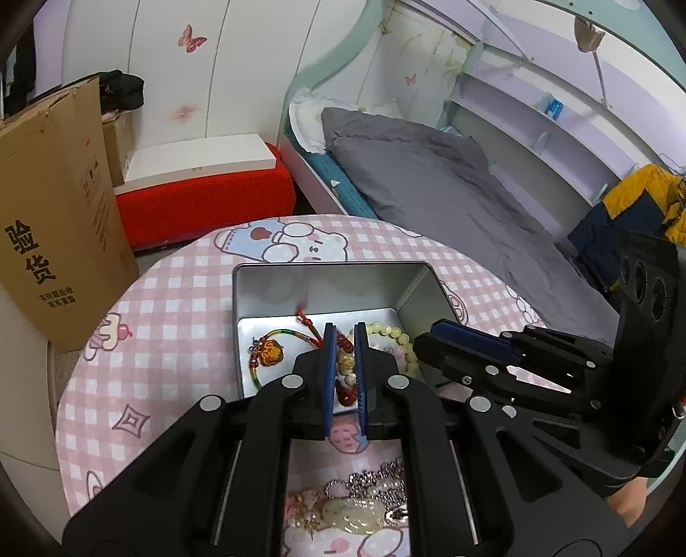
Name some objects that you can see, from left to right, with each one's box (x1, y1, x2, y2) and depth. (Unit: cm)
white board: [114, 134, 276, 195], 84.1 cm
red stool: [116, 144, 295, 251], 82.7 cm
silver metal box: [233, 262, 457, 397], 21.8 cm
white pillow: [289, 88, 402, 154], 108.6 cm
gray blanket: [322, 108, 618, 345], 96.6 cm

